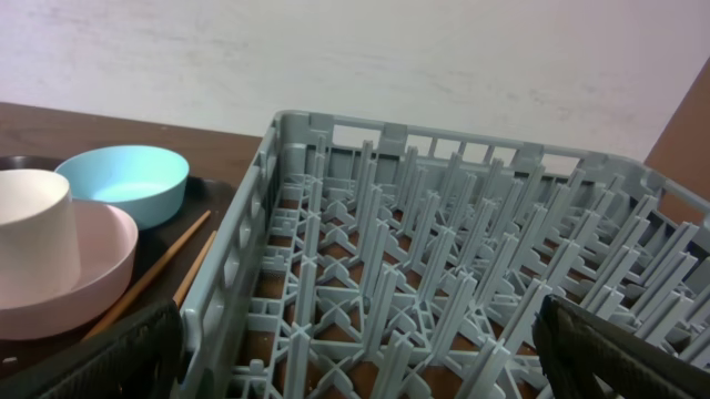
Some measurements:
- Where would you grab the white cup at (40, 266), its right or left side, to pull it out toward the nearest side edge of the image?
- left
- Were the white cup at (40, 266) moved across to the gripper's other side, would it appear left of the gripper in the image?
- no
- From which side should air be blown at the black tray at (208, 193) to move it away from the photo's middle, right or left?
- right
